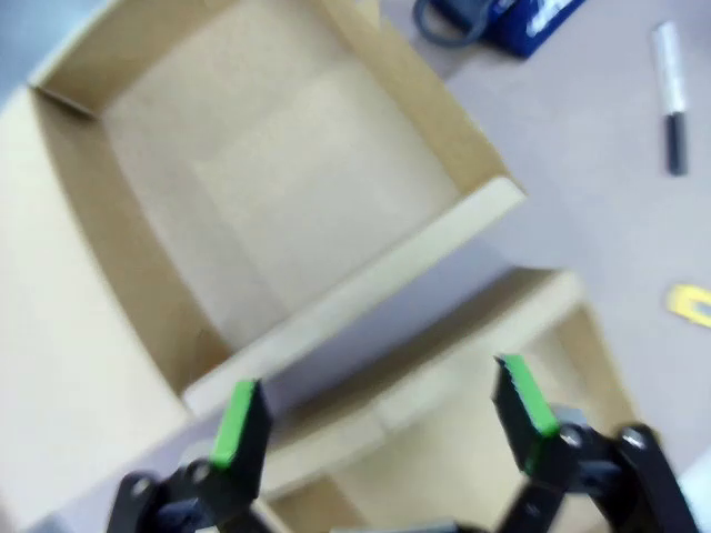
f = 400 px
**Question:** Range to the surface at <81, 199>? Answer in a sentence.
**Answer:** The camera is separated from the surface at <81, 199> by 7.5 in.

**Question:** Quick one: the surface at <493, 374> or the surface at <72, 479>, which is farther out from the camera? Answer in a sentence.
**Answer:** When the surface at <72, 479> and the surface at <493, 374> are compared by camera distance, the farther is the surface at <493, 374>.

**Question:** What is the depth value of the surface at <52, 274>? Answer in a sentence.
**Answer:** Along the camera's viewing axis, the surface at <52, 274> is 6.9 in out.

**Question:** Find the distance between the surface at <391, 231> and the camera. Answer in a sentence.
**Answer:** Looking through the camera, the surface at <391, 231> is about 10.1 in away.

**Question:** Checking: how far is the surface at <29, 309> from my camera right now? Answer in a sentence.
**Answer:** The depth of the surface at <29, 309> is 6.8 in.

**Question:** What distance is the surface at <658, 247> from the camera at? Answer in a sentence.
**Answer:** The range from the camera to the surface at <658, 247> is 9.9 in.

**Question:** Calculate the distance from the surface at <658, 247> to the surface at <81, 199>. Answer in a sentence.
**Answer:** Taking depth into account, the surface at <658, 247> and the surface at <81, 199> are 15.7 in apart.

